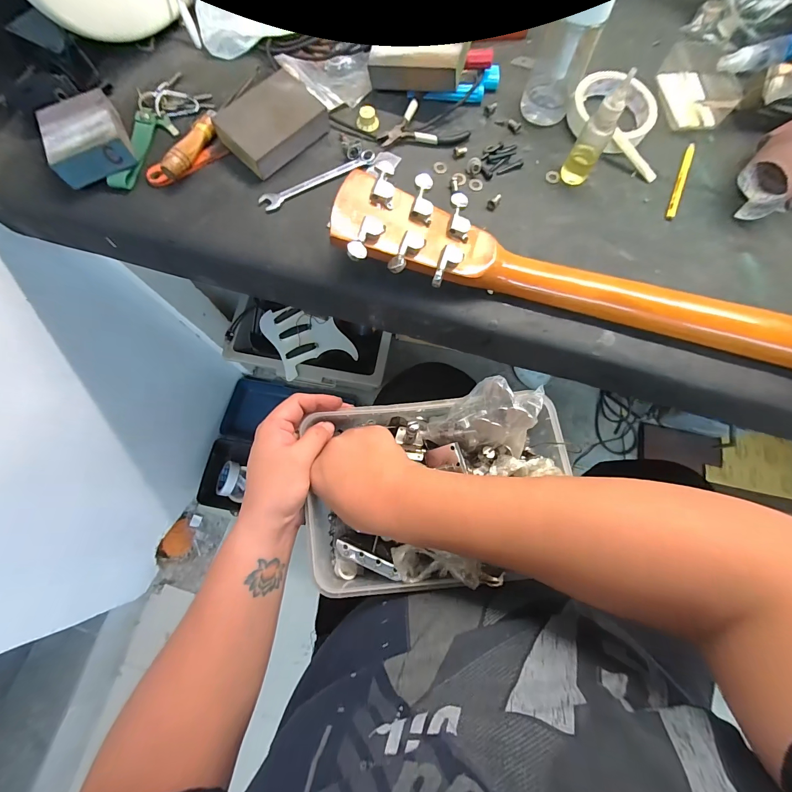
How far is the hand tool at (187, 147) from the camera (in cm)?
36.9
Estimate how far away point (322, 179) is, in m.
0.37
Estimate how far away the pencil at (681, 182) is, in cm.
38.2
